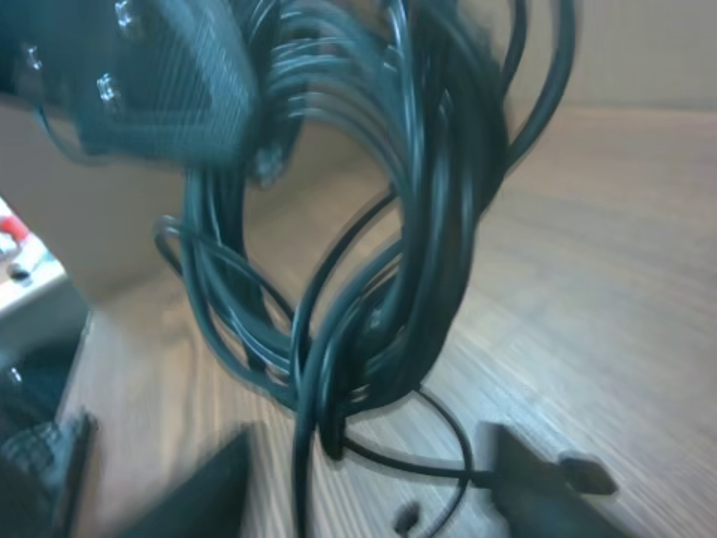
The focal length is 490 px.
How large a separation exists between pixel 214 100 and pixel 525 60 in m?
0.715

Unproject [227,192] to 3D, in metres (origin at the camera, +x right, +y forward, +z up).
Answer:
(-0.032, 0.120, 0.019)

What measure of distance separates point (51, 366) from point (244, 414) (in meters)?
1.813

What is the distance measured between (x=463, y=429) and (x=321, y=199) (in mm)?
563

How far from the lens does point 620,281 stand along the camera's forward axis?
36.0 centimetres

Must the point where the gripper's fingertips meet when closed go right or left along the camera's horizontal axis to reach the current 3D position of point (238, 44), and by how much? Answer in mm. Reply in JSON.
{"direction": "left", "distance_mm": 31}

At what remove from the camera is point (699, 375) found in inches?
10.71

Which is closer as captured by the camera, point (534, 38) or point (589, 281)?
point (589, 281)

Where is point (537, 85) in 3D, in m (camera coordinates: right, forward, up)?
(0.270, 0.717, 0.276)

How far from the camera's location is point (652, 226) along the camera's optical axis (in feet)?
1.295

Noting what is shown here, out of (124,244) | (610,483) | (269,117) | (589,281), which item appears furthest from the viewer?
(124,244)

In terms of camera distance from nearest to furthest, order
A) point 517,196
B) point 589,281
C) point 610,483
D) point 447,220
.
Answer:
point 447,220 < point 610,483 < point 589,281 < point 517,196

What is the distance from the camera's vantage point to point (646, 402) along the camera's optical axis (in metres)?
0.274

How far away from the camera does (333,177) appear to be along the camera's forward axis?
2.931 ft

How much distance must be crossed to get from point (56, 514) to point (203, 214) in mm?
419

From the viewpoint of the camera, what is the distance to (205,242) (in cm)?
12.0

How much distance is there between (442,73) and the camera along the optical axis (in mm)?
80

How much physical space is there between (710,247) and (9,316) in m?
2.065

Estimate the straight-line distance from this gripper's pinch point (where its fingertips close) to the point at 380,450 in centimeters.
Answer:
25.8

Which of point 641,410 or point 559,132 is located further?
point 559,132

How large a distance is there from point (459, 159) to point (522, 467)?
4.9 centimetres

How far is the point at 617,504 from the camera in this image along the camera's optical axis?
0.238 meters

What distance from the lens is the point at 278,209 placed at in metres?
0.876

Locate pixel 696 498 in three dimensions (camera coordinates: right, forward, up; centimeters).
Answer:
(16.3, 22.4, -11.0)

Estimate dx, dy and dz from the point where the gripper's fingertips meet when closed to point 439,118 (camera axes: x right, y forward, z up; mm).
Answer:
(10, -15, 60)

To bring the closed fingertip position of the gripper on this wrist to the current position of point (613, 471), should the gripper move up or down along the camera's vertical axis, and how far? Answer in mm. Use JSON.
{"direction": "down", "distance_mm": 74}

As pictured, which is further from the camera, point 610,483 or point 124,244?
point 124,244
